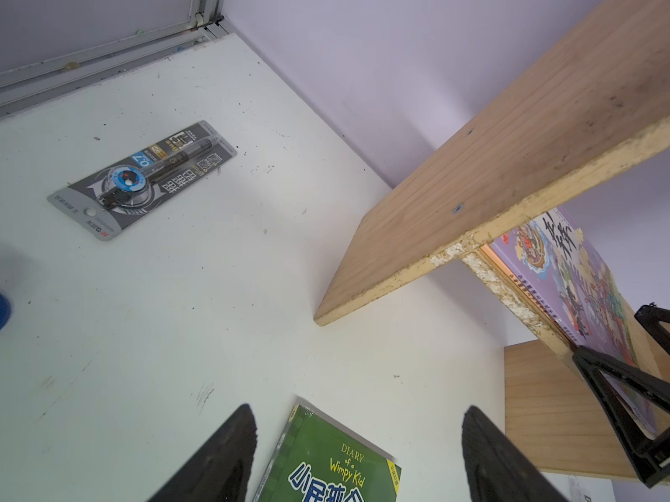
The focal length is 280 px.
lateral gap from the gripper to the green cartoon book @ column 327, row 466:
0.032 metres to the left.
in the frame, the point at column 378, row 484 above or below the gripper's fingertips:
Below.
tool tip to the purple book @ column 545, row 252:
0.227 metres.
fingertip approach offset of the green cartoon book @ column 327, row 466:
0.100 metres.
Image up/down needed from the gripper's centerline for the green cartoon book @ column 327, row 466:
Down.
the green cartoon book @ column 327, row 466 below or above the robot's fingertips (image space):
Below.
